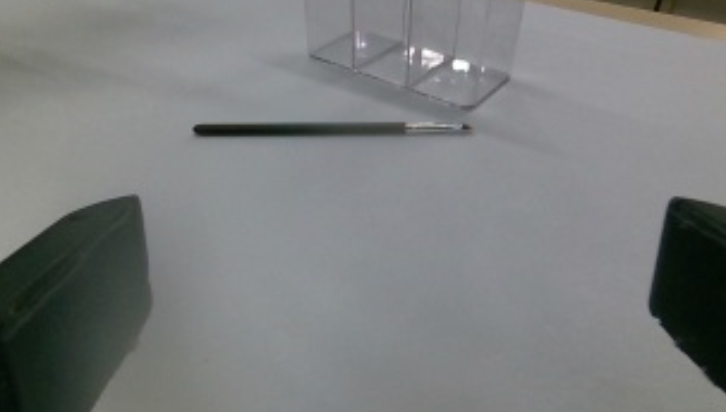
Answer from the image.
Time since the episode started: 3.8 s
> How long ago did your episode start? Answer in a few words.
3.8 seconds ago
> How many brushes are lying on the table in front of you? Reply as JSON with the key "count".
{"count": 1}
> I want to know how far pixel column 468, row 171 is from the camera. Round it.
Close to 10 inches.
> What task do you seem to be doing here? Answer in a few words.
Putting the brush in the clear holder.
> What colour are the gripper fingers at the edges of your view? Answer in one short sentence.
The gripper fingers are black.
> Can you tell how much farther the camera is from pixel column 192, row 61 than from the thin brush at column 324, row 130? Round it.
About 3 inches further away.
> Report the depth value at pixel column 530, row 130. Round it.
About 11 inches.
